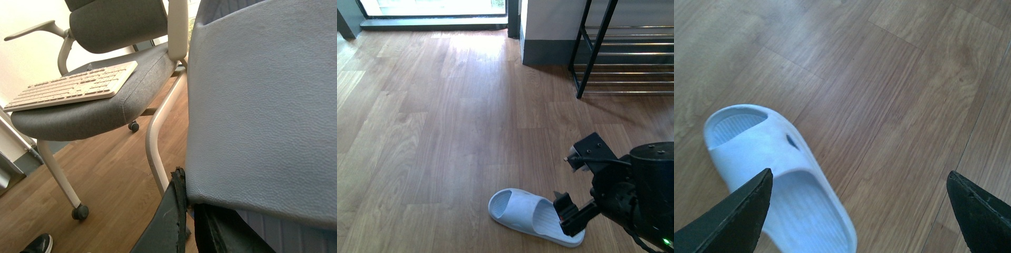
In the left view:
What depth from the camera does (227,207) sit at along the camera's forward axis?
0.218ft

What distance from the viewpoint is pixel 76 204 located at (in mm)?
768

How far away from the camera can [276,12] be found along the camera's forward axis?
0.219 feet

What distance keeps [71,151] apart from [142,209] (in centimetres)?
83.6

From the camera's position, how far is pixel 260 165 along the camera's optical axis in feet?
0.20

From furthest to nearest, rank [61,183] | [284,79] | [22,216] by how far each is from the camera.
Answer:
[22,216], [61,183], [284,79]

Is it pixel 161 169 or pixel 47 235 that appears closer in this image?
pixel 161 169

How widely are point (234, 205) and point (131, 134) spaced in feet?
4.10

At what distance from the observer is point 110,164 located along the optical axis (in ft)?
3.65

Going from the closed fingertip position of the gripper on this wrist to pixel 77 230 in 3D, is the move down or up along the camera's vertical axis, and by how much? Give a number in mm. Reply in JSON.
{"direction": "down", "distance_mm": 373}

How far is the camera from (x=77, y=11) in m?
0.84

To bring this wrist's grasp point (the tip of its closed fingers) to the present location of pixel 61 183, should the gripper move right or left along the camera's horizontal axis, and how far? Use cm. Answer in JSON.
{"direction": "left", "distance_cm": 35.3}

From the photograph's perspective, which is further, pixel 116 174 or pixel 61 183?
pixel 116 174

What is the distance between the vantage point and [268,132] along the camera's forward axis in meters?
0.06

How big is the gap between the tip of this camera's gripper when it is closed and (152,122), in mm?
397

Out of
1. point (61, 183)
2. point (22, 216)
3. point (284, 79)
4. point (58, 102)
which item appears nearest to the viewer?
point (284, 79)

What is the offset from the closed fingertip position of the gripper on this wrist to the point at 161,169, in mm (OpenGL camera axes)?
(-26, -78, -419)

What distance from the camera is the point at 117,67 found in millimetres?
548

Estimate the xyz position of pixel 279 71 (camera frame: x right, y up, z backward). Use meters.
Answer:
(0.033, 0.017, -0.062)

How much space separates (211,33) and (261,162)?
0.176 ft

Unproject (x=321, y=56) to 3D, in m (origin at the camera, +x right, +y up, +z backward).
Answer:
(0.042, 0.020, -0.058)

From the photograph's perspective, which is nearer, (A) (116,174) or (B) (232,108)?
(B) (232,108)

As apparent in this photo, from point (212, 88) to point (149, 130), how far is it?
0.42 m

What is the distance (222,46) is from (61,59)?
3.122 feet

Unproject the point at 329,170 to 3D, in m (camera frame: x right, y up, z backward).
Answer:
(0.041, -0.010, -0.052)

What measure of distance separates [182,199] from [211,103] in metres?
0.04

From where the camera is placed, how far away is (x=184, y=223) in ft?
0.21
